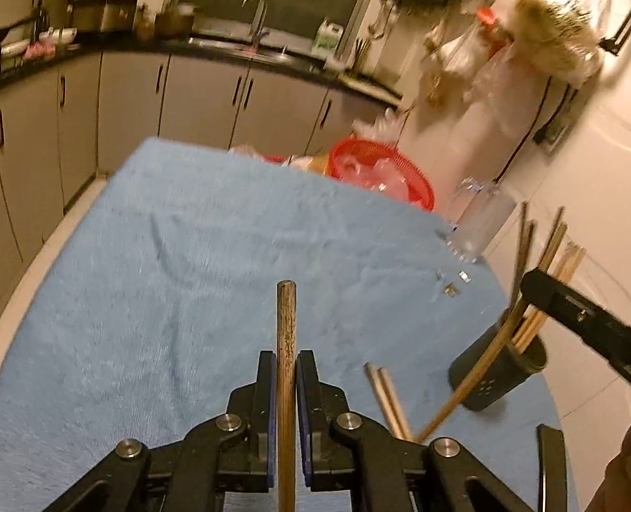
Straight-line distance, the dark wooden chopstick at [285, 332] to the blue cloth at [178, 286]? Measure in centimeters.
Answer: I get 20.7 cm.
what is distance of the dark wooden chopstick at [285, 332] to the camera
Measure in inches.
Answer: Approximately 4.7 in.
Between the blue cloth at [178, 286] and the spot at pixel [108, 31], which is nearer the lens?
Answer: The blue cloth at [178, 286] is closer to the camera.
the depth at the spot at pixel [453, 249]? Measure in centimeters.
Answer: The spot at pixel [453, 249] sits about 58.1 cm away.
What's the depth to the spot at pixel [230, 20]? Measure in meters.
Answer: It's 1.482 m away.
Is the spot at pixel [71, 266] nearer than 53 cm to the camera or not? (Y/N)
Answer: Y.
